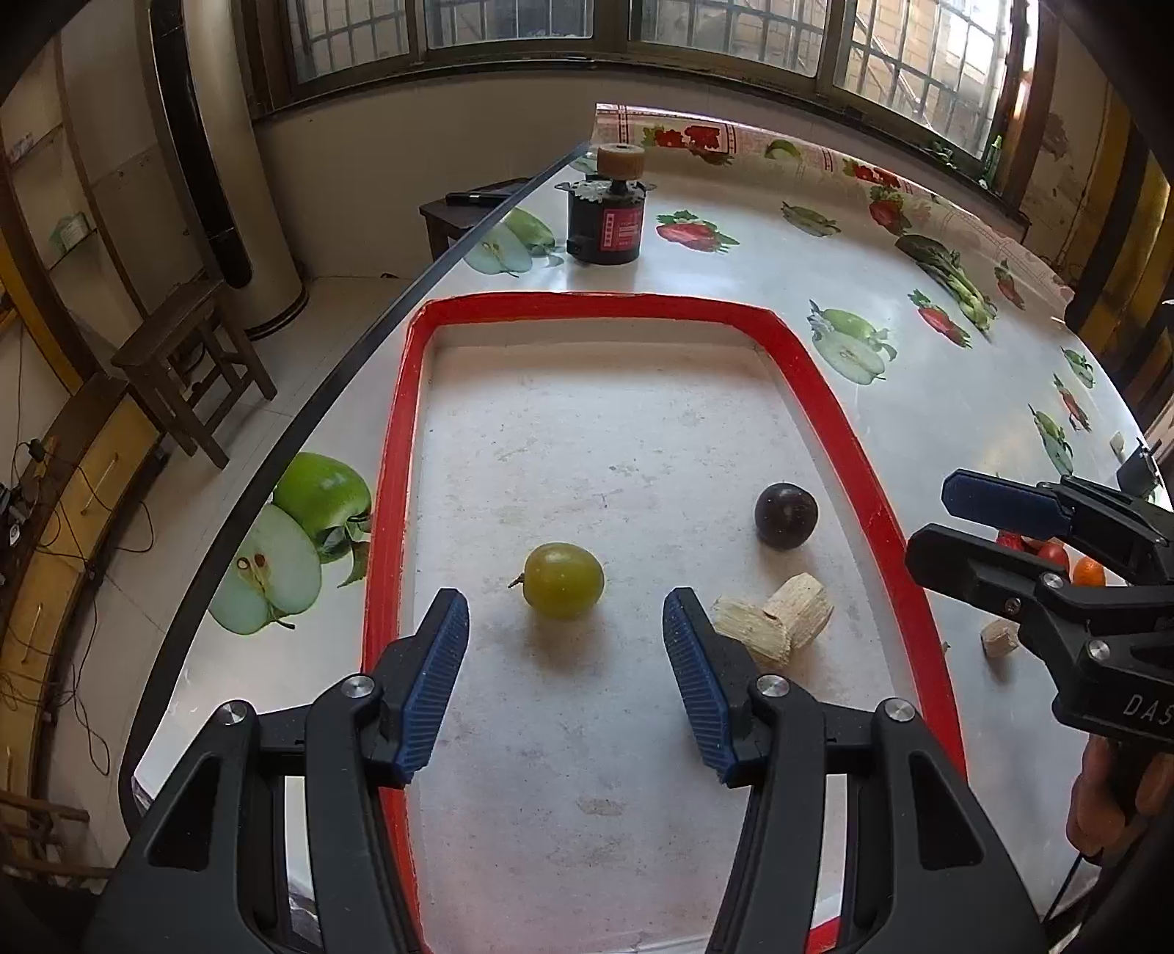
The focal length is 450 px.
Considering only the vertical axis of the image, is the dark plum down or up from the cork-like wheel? down
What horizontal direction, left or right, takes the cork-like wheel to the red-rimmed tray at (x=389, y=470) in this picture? left
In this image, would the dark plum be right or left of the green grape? right
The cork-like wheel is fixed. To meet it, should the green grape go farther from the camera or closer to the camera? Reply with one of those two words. farther
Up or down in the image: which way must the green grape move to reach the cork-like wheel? up
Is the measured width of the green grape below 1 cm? no
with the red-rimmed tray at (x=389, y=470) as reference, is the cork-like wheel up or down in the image up
